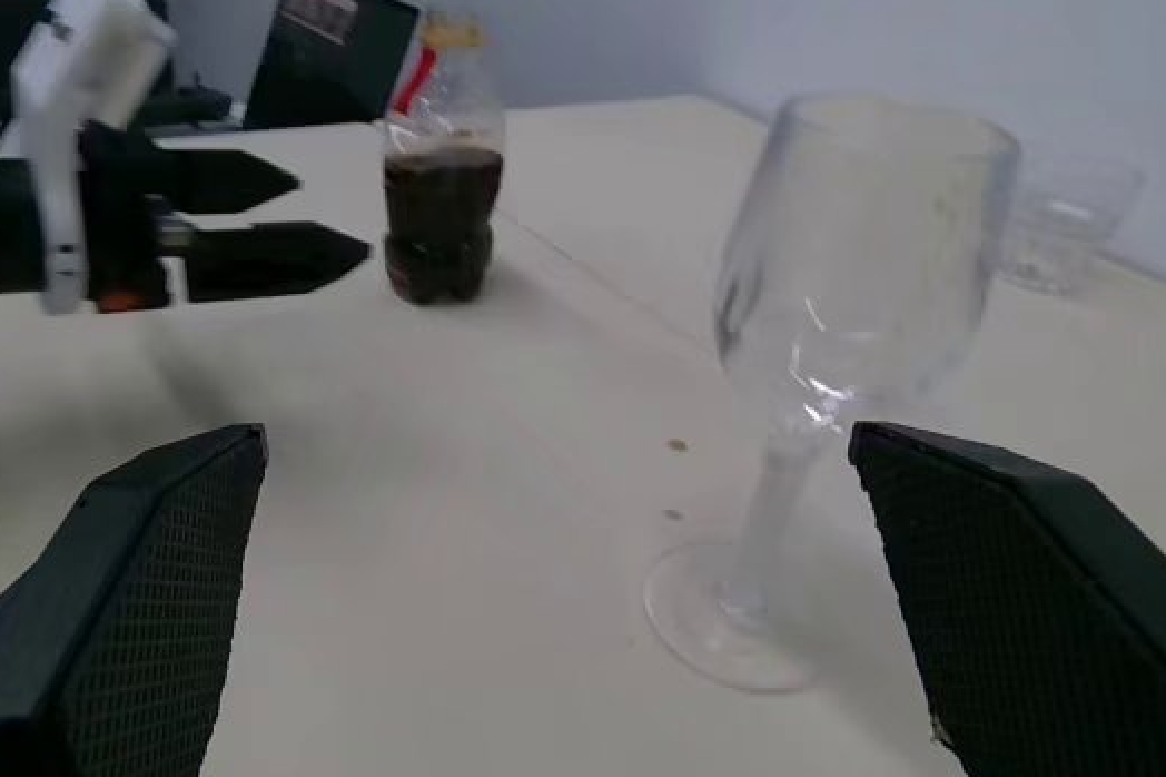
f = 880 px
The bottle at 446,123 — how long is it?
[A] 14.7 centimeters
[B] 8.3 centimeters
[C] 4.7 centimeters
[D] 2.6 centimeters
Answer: [A]
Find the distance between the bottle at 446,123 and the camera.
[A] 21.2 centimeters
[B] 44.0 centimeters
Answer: [B]
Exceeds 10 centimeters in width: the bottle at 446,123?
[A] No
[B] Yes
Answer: [A]
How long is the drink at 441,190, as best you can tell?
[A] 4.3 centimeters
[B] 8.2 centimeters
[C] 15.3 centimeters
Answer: [B]
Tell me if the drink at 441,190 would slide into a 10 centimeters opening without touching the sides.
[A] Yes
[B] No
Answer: [A]
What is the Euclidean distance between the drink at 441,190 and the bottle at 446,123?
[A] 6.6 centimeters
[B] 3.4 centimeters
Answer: [B]
